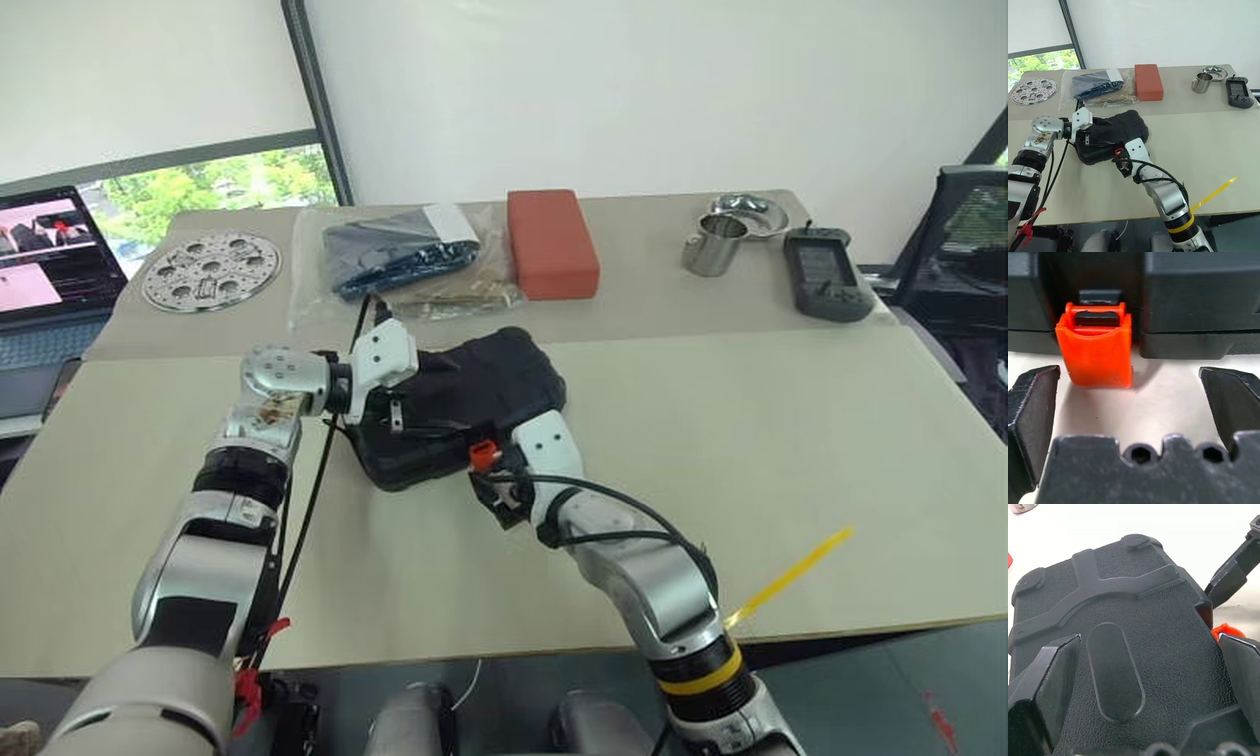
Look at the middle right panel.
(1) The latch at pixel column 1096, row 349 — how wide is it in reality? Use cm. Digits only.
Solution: 2.7
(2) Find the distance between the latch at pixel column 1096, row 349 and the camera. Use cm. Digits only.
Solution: 8.7
